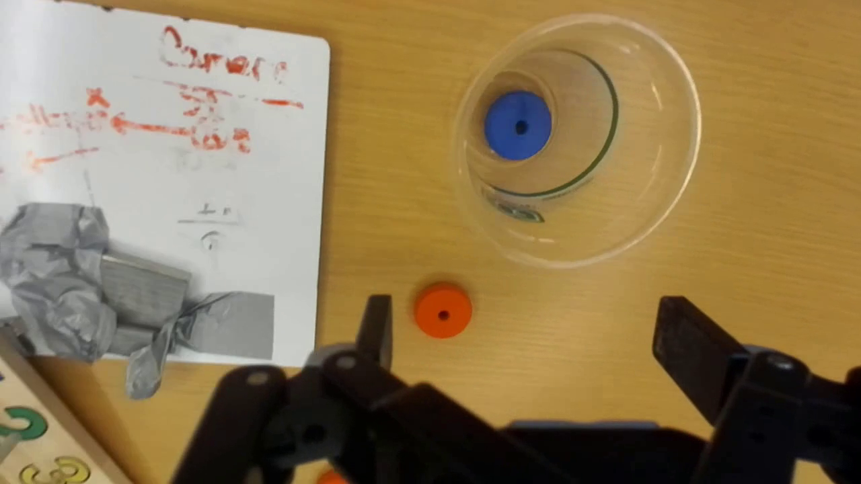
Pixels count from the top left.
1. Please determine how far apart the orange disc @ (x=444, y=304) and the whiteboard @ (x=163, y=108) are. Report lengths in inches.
7.5 inches
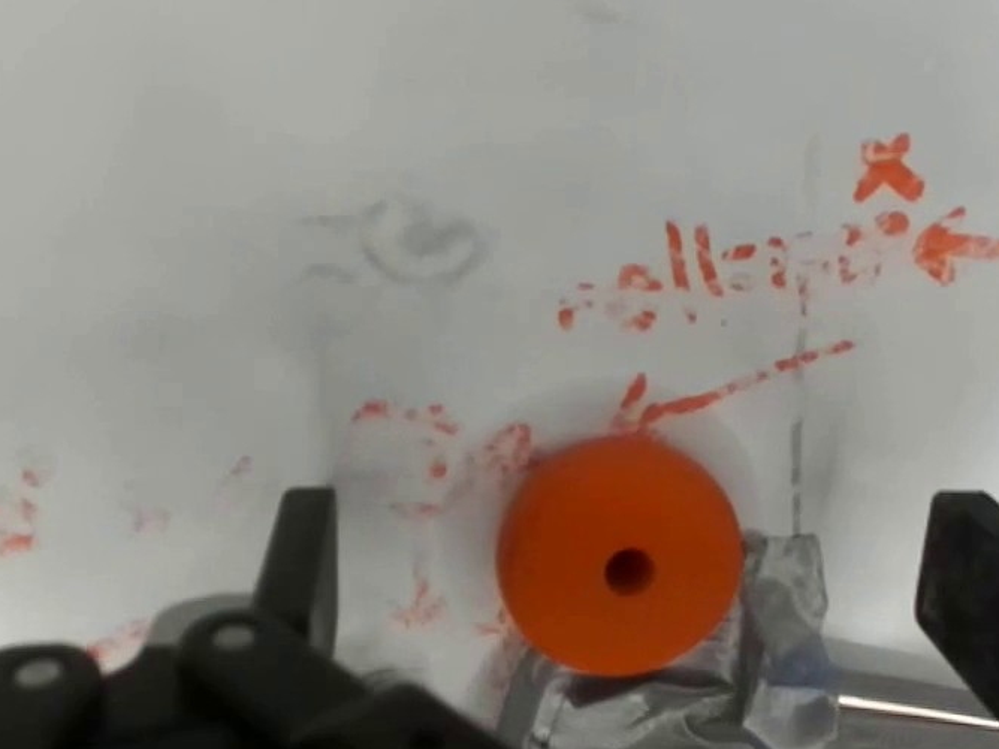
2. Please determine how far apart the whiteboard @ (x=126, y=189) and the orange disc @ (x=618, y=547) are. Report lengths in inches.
3.5 inches
